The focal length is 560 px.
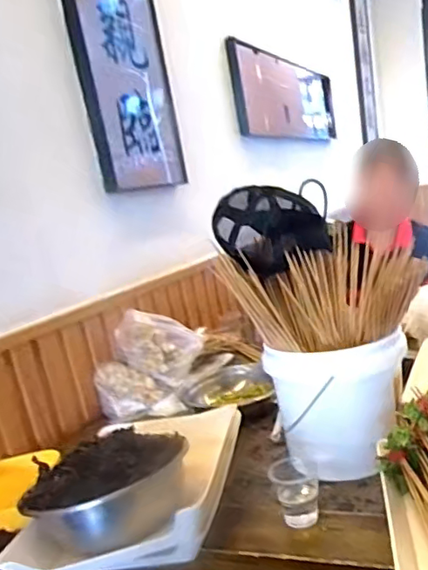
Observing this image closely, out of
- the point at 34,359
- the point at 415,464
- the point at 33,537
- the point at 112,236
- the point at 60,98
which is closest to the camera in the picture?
the point at 415,464

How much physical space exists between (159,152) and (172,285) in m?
0.343

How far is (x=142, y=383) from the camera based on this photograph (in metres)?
1.261

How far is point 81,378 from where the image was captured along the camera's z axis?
129.7cm

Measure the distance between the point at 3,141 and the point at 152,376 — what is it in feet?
1.813

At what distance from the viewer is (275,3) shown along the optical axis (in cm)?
264.6

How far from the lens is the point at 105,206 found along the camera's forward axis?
57.16 inches

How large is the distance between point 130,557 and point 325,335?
1.298ft

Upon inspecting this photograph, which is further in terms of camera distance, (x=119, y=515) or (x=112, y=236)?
(x=112, y=236)

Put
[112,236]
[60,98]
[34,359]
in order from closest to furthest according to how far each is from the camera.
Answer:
[34,359], [60,98], [112,236]

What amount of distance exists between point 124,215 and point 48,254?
0.204m

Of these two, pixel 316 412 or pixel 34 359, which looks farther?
pixel 34 359

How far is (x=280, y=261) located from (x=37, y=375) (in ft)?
2.048

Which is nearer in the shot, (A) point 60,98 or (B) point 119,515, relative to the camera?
(B) point 119,515

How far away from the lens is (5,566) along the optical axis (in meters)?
0.665

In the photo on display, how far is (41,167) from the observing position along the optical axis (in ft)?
4.349

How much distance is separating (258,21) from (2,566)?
97.94 inches

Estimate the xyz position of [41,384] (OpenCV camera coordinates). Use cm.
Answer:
(-33.3, 21.3, 120.9)

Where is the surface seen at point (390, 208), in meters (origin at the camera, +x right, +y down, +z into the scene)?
(0.549, -0.228, 1.656)

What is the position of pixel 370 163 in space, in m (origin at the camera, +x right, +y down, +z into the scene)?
(0.483, -0.360, 1.658)

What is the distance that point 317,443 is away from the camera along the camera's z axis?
73.8 cm

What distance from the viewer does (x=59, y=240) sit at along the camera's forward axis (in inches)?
56.43

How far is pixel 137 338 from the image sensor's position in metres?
1.285
